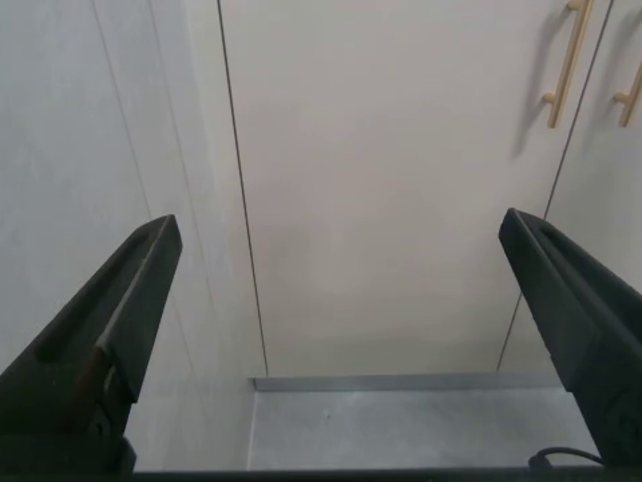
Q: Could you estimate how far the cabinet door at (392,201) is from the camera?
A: That's 55.5 cm.
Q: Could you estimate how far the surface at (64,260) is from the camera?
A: That's 20.3 cm.
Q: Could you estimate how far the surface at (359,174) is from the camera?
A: That's 53.3 cm.
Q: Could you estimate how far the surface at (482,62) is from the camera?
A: That's 46.4 cm.
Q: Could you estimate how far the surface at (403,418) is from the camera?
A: That's 78.5 cm.
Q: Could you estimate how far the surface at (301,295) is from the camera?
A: That's 63.2 cm.
